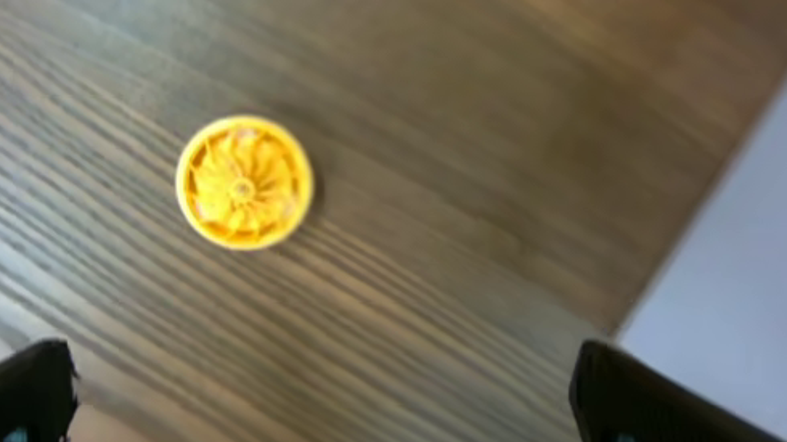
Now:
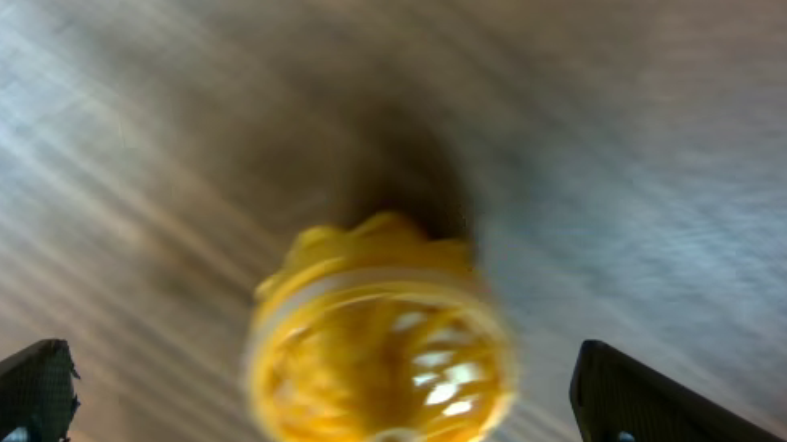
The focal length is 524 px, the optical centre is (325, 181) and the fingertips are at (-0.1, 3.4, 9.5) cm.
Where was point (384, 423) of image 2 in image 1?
[243, 178]
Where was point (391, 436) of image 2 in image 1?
[243, 183]
